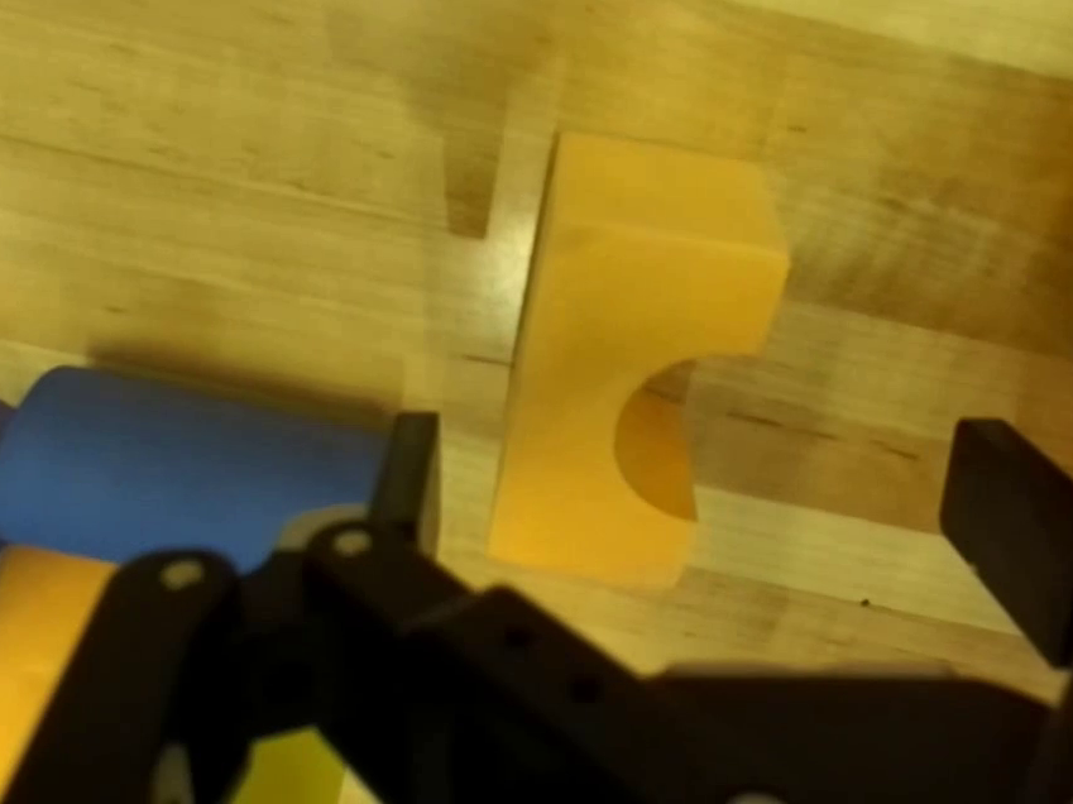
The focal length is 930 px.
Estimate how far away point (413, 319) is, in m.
0.197
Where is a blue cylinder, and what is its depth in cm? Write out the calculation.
Pixel: (145, 467)
Edge pixels: (1, 446), (326, 507)
Span in pixels = sqrt((326 - 1)^2 + (507 - 446)^2) = 331 px
Actual span ≈ 6.3 cm
Depth = focal length * actual span / span in pixels = 930 * 6.3 / 331 = 17.7 cm
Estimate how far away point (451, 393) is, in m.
0.207
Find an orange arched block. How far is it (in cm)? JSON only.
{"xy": [661, 249], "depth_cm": 13.9}
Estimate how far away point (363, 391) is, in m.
0.209
